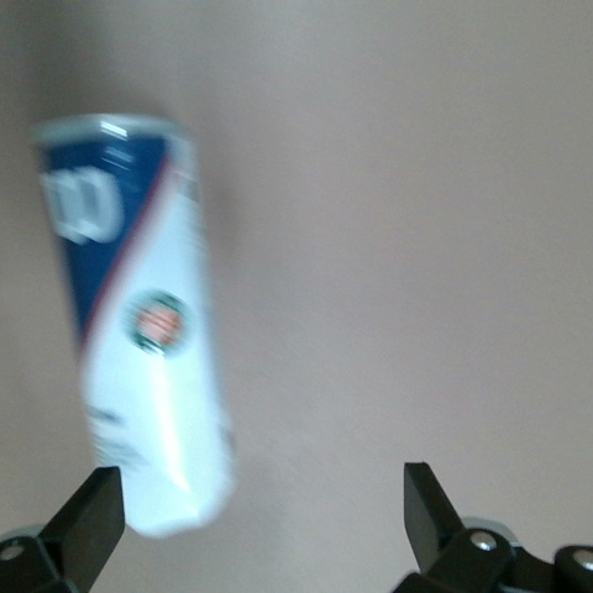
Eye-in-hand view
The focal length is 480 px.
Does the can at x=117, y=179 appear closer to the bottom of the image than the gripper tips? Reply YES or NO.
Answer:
NO.
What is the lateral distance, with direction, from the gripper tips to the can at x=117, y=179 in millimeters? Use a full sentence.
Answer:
The off-center distance of the can at x=117, y=179 from the gripper centerline is 72 mm left.
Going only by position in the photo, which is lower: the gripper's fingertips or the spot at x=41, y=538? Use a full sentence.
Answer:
In the photo, the spot at x=41, y=538 appears lower than the gripper's fingertips.
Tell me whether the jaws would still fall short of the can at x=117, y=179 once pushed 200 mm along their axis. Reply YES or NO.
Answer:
NO.
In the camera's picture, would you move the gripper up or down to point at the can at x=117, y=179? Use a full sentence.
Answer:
In the gripper's camera frame, the direction toward the can at x=117, y=179 is up.
